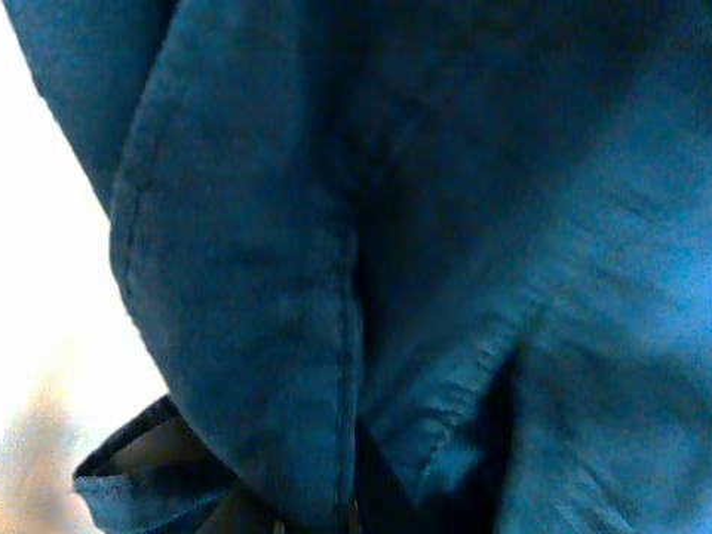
> Guess how far the surface at (34, 457) is from the lens. Measure in cm. No need to be exact.
Approx. 14 cm.
> How much more depth does the surface at (6, 203) have than the surface at (254, 442)? Measure in cm. No need to be exact.
Approx. 3 cm.
> What is the depth value of the surface at (95, 333)? Measure in cm. No need to be exact.
Approx. 13 cm.
> Which is nearest the camera out of the surface at (22, 157) and the surface at (94, 328)?
The surface at (22, 157).
